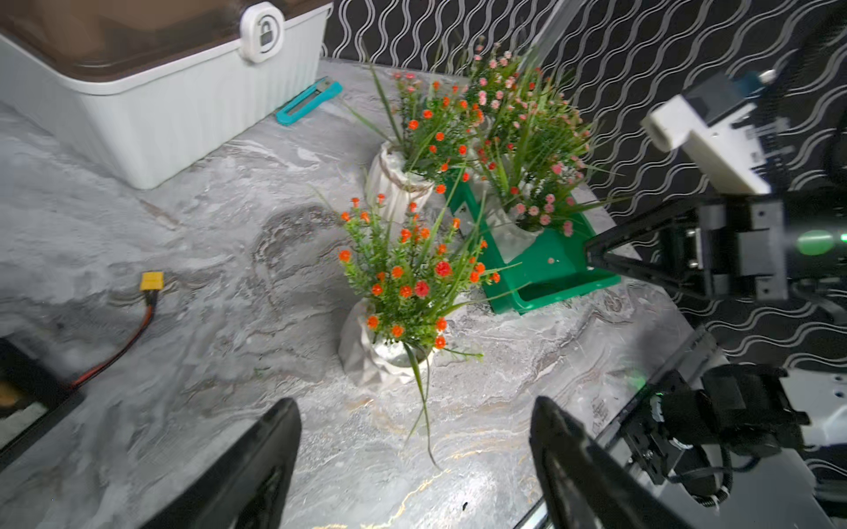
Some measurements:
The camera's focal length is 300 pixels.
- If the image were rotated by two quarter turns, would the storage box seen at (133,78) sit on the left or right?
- right
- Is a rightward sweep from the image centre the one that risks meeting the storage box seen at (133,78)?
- no
